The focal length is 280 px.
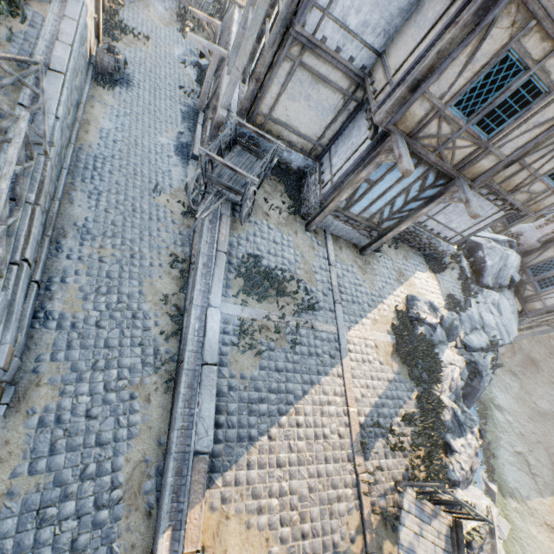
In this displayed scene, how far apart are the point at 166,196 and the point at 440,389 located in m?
12.0

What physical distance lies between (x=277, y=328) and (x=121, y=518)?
470cm

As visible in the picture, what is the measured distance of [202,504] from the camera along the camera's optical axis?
4.95m

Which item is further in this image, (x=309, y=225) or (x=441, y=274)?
(x=441, y=274)

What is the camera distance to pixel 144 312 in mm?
7316

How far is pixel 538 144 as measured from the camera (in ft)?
23.6

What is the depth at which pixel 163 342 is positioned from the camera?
7.07 metres

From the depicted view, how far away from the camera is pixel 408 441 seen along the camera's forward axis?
8.03m

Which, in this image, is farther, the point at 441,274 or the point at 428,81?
the point at 441,274

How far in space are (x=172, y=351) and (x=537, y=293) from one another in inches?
791

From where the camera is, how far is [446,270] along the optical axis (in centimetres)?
1404

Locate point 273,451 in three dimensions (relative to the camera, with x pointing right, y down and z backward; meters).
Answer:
(-0.09, 3.83, -6.09)

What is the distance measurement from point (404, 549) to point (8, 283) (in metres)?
9.22

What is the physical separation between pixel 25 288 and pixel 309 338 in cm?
656

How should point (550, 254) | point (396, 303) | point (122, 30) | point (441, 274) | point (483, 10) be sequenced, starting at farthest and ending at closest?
point (550, 254)
point (122, 30)
point (441, 274)
point (396, 303)
point (483, 10)

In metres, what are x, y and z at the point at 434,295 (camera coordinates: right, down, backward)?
(7.01, 0.83, -12.37)

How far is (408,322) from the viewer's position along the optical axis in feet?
33.1

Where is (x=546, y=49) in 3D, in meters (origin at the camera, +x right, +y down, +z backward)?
(5.40, -4.55, -5.54)

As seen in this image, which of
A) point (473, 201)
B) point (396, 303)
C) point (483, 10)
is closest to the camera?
point (483, 10)

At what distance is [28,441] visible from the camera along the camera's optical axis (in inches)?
195

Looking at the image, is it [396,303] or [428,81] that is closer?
[428,81]

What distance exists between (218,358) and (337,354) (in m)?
3.61

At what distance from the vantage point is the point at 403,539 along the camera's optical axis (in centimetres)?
568
